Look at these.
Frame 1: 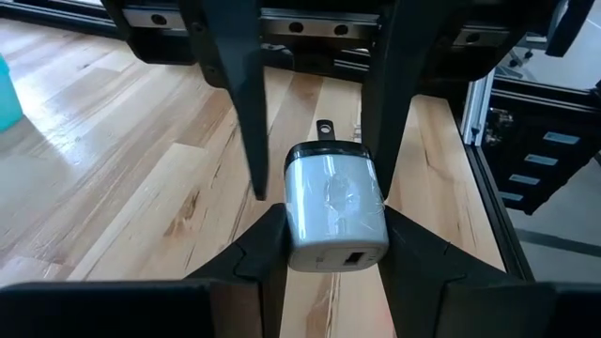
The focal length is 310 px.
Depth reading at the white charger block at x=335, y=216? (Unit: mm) 82 mm
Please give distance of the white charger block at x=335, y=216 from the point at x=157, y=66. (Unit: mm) 432 mm
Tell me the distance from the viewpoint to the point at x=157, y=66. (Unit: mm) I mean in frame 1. 423 mm
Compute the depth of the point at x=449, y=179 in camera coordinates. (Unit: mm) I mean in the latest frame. 318 mm
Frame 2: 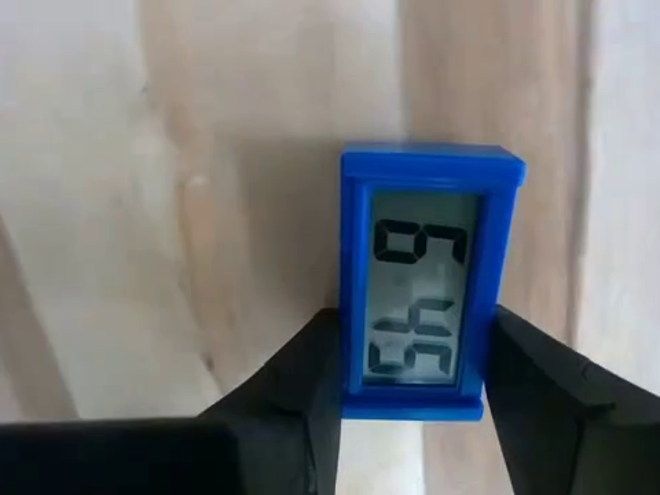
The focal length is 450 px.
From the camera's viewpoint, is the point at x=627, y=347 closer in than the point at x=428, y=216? no
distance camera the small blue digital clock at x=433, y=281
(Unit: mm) 89 mm
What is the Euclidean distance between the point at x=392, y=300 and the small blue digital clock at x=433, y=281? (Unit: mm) 9 mm
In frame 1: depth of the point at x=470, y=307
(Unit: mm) 53 mm
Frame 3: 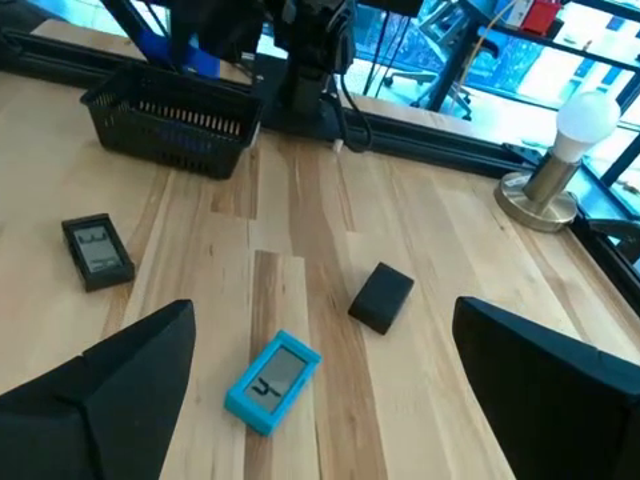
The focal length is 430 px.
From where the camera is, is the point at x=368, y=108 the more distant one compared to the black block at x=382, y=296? yes
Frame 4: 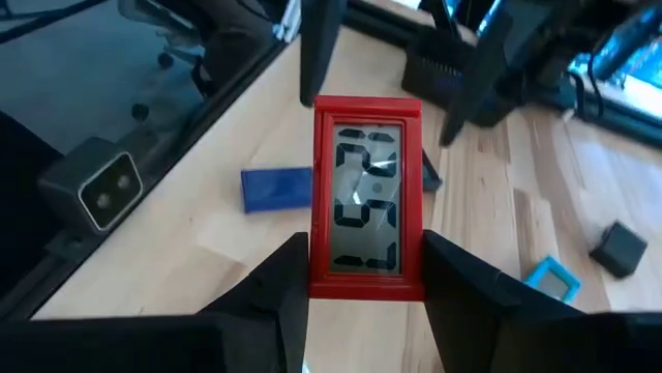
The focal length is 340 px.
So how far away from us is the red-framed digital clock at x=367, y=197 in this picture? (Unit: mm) 105 mm
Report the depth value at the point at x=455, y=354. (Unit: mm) 77 mm
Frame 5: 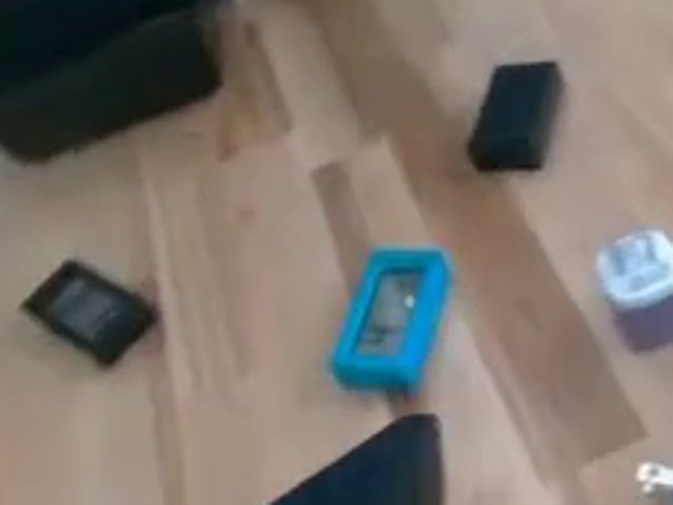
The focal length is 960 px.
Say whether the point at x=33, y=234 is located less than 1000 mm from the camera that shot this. yes
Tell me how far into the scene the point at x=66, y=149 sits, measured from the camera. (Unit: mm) 612 mm
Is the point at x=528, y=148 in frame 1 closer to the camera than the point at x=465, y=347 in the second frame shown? no
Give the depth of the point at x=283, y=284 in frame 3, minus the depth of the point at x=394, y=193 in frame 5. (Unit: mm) -127 mm
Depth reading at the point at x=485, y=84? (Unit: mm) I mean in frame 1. 372 mm
